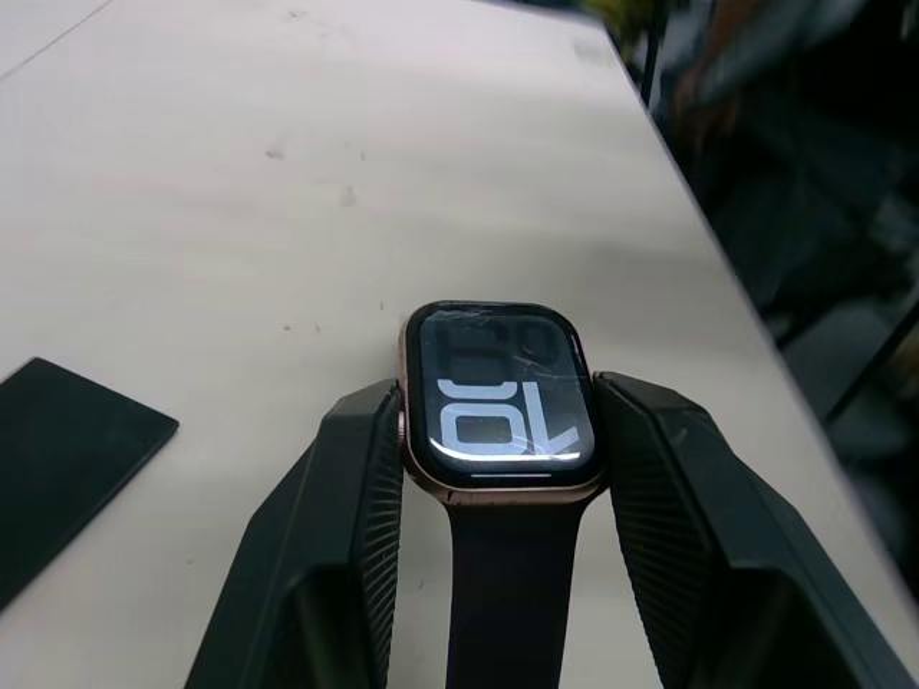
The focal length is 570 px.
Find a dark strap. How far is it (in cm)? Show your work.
Pixel: (510, 602)
Edges: (452, 593), (570, 592)
Apparent span = √((570 − 452)² + (593 − 592)²) = 118 px
Actual span ≈ 1.8 cm
Depth = focal length × actual span / apparent span = 570 × 1.8 / 118 = 8.7 cm
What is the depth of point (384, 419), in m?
0.09
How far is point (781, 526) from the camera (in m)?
0.06
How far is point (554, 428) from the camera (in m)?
0.09
